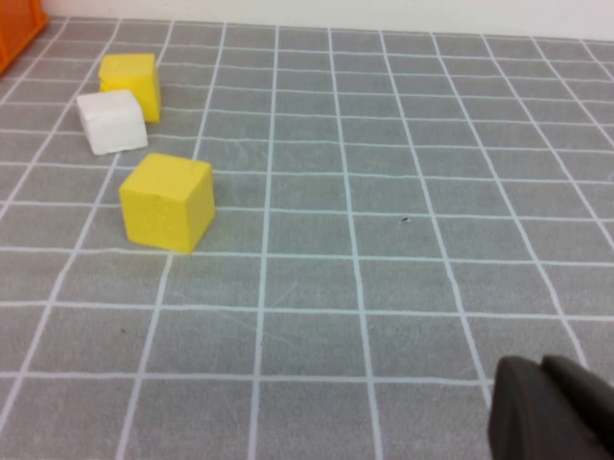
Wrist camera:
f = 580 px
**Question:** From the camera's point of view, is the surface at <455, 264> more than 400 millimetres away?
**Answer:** no

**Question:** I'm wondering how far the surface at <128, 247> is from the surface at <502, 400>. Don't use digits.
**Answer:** two hundred thirty-seven millimetres

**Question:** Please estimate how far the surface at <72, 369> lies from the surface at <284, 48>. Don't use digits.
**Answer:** three hundred sixty-five millimetres

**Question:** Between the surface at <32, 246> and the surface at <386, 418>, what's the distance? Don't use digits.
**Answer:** two hundred millimetres

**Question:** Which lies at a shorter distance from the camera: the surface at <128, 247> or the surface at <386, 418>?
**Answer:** the surface at <386, 418>

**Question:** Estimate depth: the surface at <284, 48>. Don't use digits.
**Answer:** five hundred twenty-one millimetres

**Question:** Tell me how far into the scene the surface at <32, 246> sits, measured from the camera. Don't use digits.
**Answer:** three hundred five millimetres

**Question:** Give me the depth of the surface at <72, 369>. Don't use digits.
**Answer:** two hundred forty-seven millimetres

